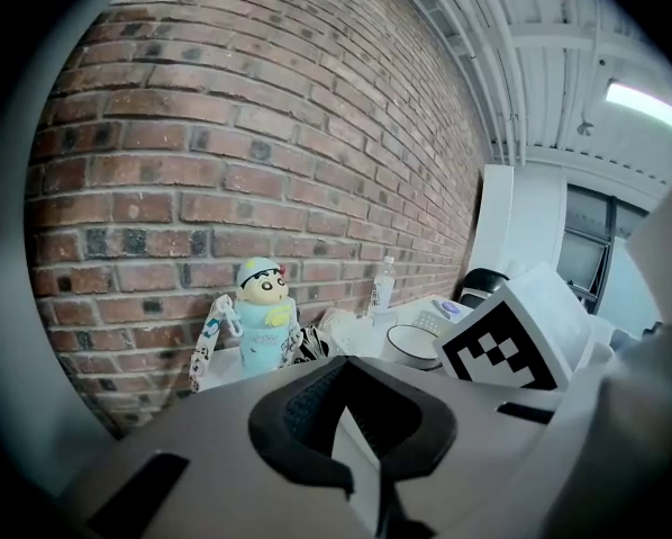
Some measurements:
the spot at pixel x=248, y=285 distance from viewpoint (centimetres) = 19.4
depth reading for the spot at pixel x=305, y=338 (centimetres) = 29.7
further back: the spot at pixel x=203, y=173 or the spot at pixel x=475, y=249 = spot at pixel x=475, y=249
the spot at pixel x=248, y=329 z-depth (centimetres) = 19.4
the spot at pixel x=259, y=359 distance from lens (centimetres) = 20.4
